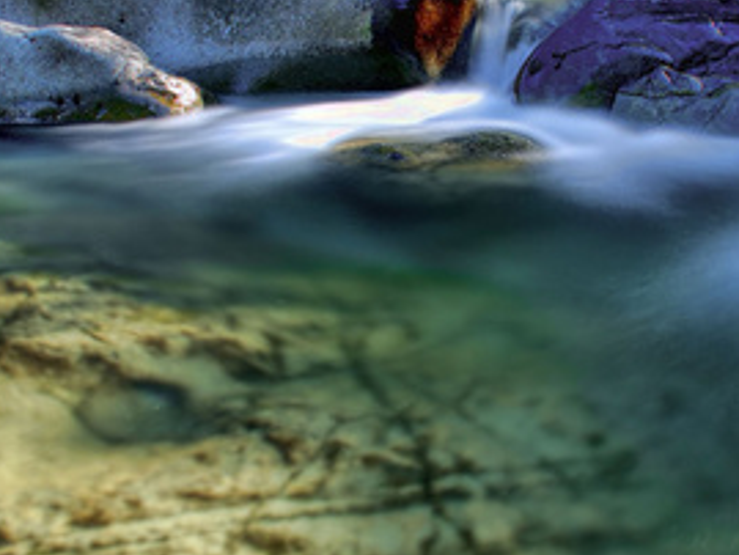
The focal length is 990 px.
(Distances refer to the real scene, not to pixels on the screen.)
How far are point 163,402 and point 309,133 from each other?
10.6 feet

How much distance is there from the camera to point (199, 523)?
2.02m

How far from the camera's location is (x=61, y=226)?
3.94 metres

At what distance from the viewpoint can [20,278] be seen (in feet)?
10.8

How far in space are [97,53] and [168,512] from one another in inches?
169

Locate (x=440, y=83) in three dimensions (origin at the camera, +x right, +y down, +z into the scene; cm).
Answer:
(47, -128, 643)

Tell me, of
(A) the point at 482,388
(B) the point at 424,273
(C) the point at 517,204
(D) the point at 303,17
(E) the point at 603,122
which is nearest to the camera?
(A) the point at 482,388

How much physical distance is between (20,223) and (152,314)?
1237 mm

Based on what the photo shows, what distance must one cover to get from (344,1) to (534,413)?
4226 millimetres

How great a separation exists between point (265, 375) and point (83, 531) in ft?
2.48

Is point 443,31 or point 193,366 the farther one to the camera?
point 443,31

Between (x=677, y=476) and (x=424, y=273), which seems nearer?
(x=677, y=476)

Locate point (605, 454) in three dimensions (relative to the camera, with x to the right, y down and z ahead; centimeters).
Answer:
(55, 41, 231)

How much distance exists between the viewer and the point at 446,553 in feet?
6.39

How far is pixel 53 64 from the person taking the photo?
18.7 feet

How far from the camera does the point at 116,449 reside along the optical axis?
7.47 feet

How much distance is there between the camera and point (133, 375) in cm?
260

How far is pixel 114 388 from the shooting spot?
8.30 ft

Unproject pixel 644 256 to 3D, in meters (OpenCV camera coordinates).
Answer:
(1.04, -0.08, 3.67)

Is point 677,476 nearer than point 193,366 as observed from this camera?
Yes

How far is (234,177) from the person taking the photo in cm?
477

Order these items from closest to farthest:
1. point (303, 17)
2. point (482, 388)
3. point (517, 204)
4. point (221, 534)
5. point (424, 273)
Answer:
1. point (221, 534)
2. point (482, 388)
3. point (424, 273)
4. point (517, 204)
5. point (303, 17)

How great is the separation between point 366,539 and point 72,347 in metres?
1.12
